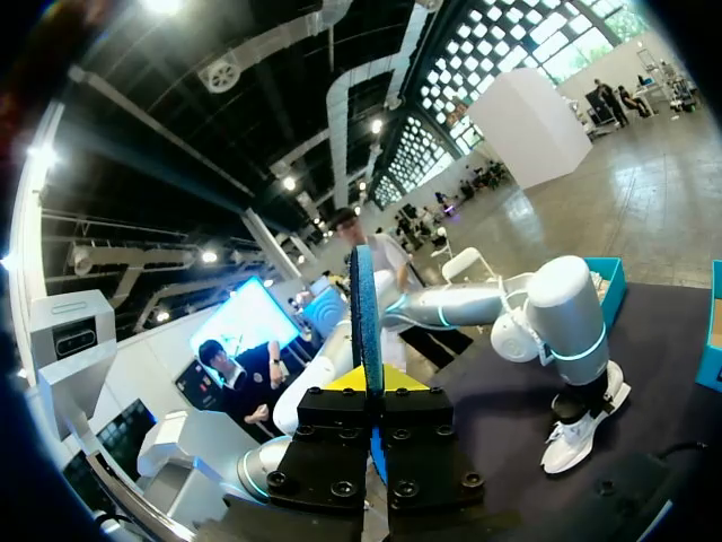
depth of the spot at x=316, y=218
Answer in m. 7.246 m, roughly.
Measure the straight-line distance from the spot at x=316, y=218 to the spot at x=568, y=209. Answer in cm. Estimated: 674.7 cm.
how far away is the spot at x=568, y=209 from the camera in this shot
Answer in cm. Roughly 279.6 cm.
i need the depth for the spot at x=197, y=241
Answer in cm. The depth is 442.0 cm.
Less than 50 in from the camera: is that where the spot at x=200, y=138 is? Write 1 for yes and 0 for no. 0
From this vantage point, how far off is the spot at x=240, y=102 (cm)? I'd estimate 271.8 cm.
